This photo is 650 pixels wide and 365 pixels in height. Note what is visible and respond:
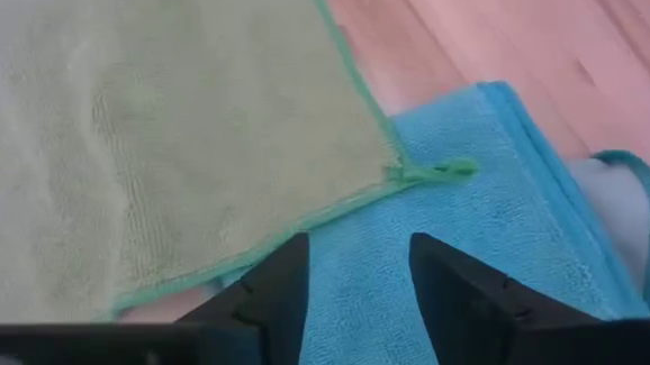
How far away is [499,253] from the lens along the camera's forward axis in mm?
147

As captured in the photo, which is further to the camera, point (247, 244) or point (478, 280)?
point (247, 244)

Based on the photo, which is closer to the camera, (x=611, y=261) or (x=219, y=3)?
(x=611, y=261)

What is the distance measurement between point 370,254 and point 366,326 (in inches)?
1.14

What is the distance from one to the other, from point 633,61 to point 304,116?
0.553 feet

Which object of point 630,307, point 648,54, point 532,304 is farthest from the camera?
point 648,54

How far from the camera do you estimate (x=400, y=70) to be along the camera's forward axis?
0.623ft

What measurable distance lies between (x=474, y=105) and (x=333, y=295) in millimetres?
103

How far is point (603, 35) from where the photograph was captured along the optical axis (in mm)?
183

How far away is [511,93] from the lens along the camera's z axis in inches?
6.17

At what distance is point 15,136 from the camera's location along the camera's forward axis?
20.2cm

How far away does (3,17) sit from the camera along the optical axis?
20.7cm

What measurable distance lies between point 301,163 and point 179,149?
0.220 feet

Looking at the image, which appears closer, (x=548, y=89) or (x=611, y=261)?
(x=611, y=261)

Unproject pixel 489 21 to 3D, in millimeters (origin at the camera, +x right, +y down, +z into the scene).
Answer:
(86, -84, 188)

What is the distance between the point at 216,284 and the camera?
0.190 metres

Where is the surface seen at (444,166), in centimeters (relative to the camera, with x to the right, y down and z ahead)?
(5.2, -0.7, 15.7)

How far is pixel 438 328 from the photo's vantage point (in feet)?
0.279

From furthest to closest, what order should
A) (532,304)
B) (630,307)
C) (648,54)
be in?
1. (648,54)
2. (630,307)
3. (532,304)

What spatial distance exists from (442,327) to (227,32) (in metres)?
0.182

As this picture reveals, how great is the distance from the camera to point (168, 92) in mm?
197

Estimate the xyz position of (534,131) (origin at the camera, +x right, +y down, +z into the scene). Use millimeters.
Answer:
(88, -21, 151)

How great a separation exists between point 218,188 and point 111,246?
6.7 centimetres
